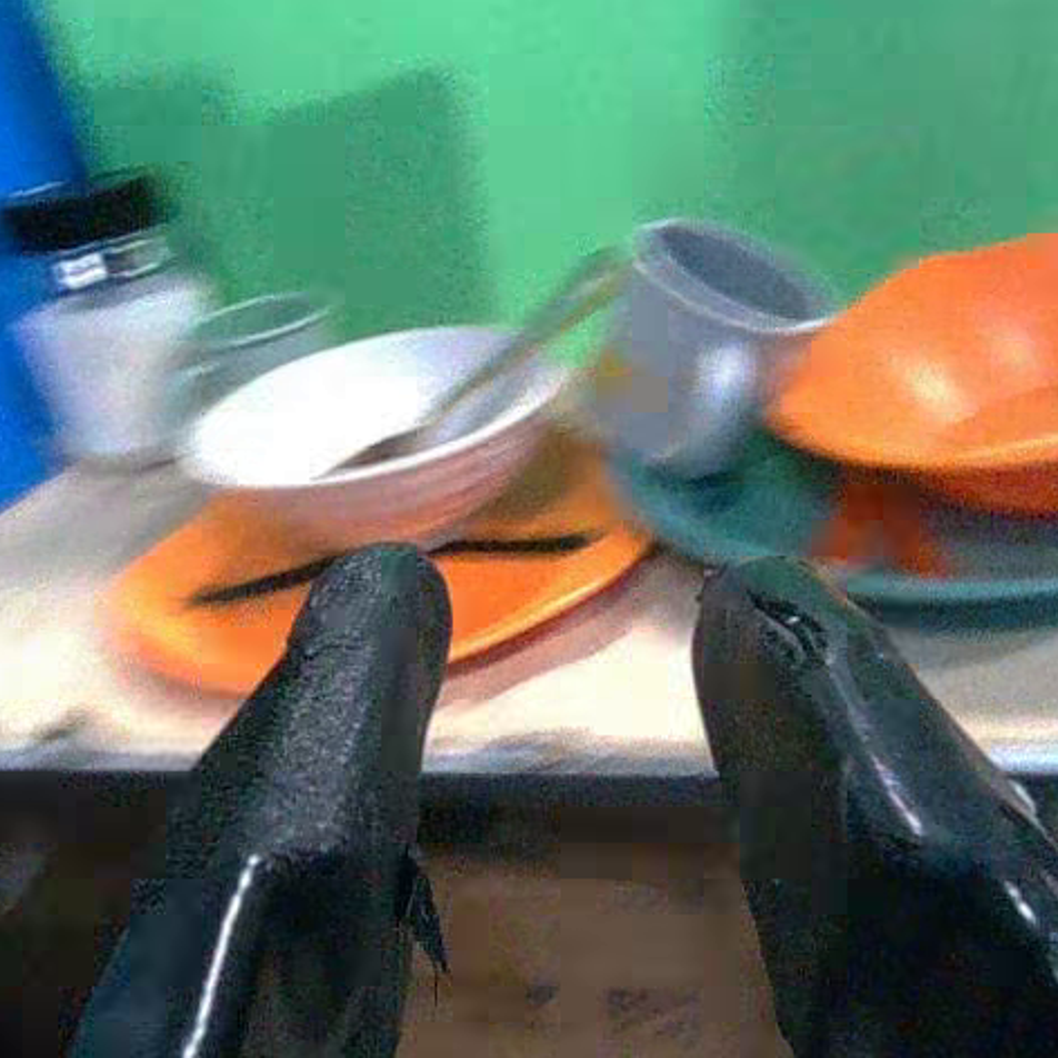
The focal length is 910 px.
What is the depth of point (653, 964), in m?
0.503
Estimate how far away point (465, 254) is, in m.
0.553
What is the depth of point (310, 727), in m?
0.065
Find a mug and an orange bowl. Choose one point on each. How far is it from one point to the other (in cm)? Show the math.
Mug: pixel (720, 312), depth ≈ 33.3 cm
Orange bowl: pixel (1023, 375), depth ≈ 39.5 cm
Gap in the image plane ≈ 15.0 cm
Depth gap = 39.5 − 33.3 = 6.2 cm
Distance = √(gap in the image plane² + depth gap²) = √(15.0² + 6.2²) = 16.2 cm
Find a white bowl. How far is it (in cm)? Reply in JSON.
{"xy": [362, 391], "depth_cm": 44.3}
